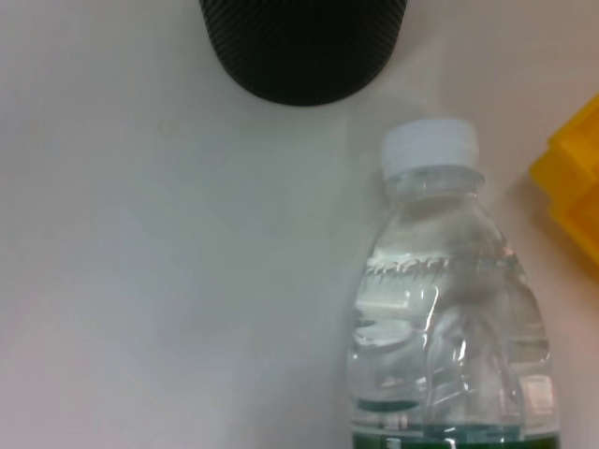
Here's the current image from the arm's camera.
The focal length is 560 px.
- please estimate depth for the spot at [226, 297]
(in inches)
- Looks like 8.2 in.
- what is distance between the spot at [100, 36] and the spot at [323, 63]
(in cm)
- ~10.0 cm
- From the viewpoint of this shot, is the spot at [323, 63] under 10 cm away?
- no
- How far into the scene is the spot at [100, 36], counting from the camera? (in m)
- Maybe 0.236 m.
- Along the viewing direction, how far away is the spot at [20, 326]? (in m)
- Estimated at 0.206 m.
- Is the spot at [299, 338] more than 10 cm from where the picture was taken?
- yes
